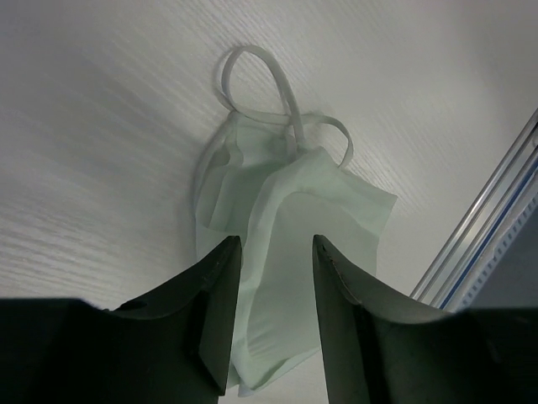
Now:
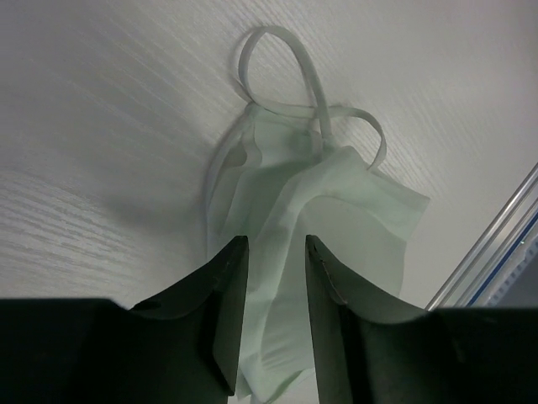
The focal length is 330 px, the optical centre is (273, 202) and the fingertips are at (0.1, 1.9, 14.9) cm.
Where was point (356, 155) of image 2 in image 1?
[325, 154]
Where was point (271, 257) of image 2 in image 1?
[255, 248]
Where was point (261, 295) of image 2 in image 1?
[246, 285]
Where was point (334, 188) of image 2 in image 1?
[308, 185]
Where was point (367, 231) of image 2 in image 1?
[342, 227]
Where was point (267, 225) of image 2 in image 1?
[251, 219]
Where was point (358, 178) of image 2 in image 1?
[330, 176]
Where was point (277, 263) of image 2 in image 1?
[261, 253]
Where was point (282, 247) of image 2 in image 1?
[264, 239]
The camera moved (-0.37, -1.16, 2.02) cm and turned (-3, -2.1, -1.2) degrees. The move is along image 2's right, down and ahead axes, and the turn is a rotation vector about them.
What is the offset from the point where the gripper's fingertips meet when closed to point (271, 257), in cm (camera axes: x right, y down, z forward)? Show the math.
In image 1: (255, 248)
Lens distortion: small
With the camera's turn undone = (255, 248) rotated by (3, 2.1, 1.2) degrees = (266, 230)
Parallax in y = 230 - 257 = -27 px
Pixels from centre = 230 - 202 = 28 px
Depth = (focal length * move down - pixels from centre * move ahead) / parallax = (330 * (-1.16) - 28 * 2.02) / (-27) = (-382.8 - 56.56) / (-27) = -439.36 / (-27) = 16.3 cm
Right of the camera = (x - centre x) * depth / focal length = (271 - 273) * 16.3 / 330 = -0.1 cm
Down from the camera = (y - centre y) * depth / focal length = (257 - 202) * 16.3 / 330 = 2.7 cm
From the fingertips = (right, down, depth) - fingertips = (-0.1, 2.7, 16.3) - (0.1, 1.9, 14.9) = (-0.2, 0.8, 1.4) cm
Would closing now pinch that exact spot? maybe
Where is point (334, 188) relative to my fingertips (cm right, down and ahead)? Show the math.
In image 1: (308, 185)
Lens distortion: small, but the parallax is too slight for a reliable depth
Depth by eye ≈ 17.1 cm
Right of the camera = (x - centre x) * depth / focal length = (334 - 273) * 17.1 / 330 = 3.2 cm
Down from the camera = (y - centre y) * depth / focal length = (188 - 202) * 17.1 / 330 = -0.7 cm
From the fingertips = (right, down, depth) - fingertips = (3.2, -0.7, 17.1) - (0.1, 1.9, 14.9) = (3.1, -2.6, 2.2) cm
Would closing now pinch that exact spot? no
